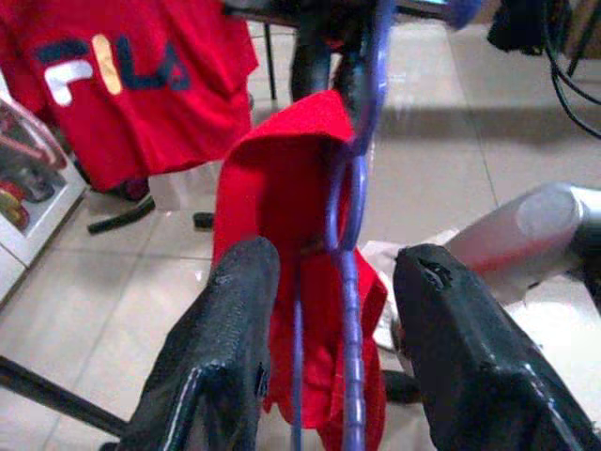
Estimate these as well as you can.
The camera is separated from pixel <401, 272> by 9.6 centimeters.
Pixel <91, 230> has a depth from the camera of 118.4 centimeters.
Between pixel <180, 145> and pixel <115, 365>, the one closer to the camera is pixel <180, 145>.
